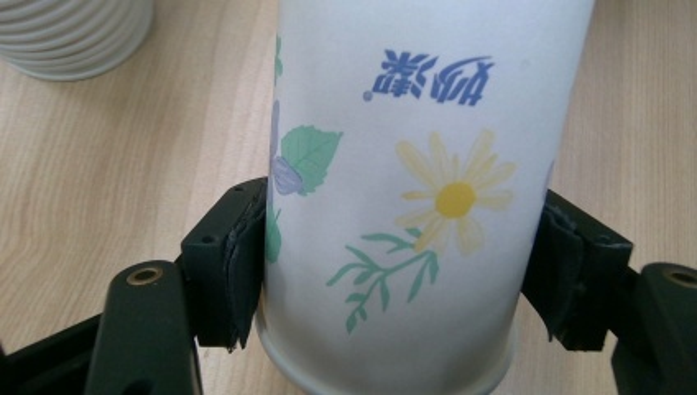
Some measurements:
* **the spot at pixel (594, 71) distance to camera:** 7.0 inches
* **camera range to the spot at pixel (36, 290):** 5.4 inches
* **camera depth of the spot at pixel (74, 290):** 5.4 inches
* **distance camera to the spot at pixel (171, 226):** 5.7 inches
* **depth of the spot at pixel (55, 60):** 5.6 inches
* **measured depth of the spot at pixel (153, 94):** 6.2 inches
